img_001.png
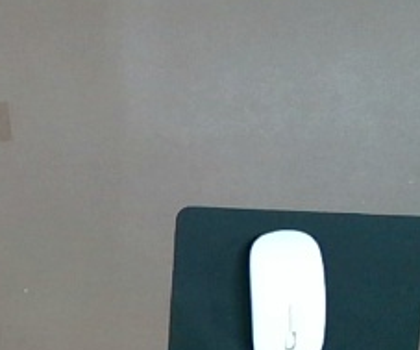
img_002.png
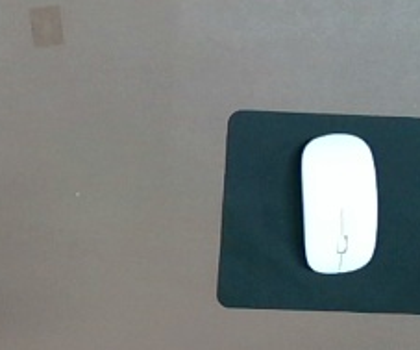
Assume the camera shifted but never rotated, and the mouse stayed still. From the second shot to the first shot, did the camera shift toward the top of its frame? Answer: yes
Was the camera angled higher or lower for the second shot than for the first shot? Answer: lower
